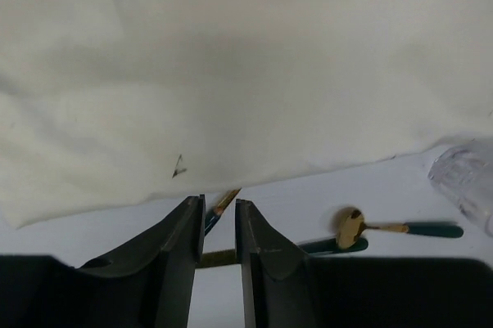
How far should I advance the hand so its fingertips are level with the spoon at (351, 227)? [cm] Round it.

7 centimetres

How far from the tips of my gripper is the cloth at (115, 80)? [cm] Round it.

10 centimetres

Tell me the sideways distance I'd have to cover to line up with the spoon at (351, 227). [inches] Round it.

right by 5 inches

